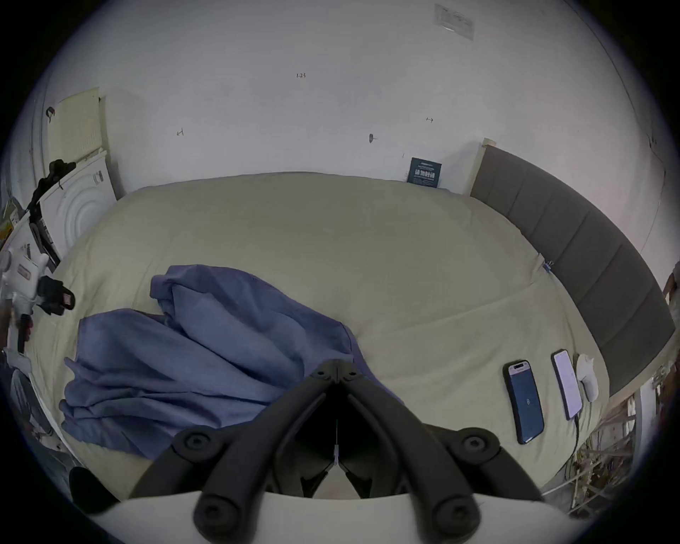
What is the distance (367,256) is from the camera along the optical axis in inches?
16.30

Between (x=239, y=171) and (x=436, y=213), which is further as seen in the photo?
(x=239, y=171)

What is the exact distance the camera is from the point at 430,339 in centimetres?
28.4

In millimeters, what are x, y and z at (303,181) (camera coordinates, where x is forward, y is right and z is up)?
(756, -149, 371)

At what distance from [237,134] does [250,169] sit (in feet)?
0.643

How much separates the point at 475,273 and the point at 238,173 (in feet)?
3.520

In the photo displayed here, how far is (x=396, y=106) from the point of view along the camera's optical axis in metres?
0.686

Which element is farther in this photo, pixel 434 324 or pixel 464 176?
pixel 464 176

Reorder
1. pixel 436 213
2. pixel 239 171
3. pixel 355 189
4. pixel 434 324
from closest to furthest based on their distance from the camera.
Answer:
pixel 434 324 < pixel 436 213 < pixel 355 189 < pixel 239 171

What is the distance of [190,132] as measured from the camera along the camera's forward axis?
661mm

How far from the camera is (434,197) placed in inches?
30.22

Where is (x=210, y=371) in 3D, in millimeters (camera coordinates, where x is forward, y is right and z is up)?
(183, -150, -114)

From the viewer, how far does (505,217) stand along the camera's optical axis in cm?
63.9

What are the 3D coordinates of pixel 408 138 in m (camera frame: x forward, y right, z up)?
(0.792, 0.326, 0.644)

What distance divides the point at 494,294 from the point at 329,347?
375 millimetres

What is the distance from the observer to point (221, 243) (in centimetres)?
40.4

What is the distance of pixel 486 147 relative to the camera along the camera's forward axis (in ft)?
2.354

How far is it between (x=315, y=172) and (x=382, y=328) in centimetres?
83.4

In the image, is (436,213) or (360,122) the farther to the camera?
(360,122)

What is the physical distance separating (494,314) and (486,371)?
0.427 ft

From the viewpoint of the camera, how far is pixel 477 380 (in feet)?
0.771

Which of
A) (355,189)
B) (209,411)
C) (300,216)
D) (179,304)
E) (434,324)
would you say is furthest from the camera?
(355,189)

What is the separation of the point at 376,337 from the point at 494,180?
939mm
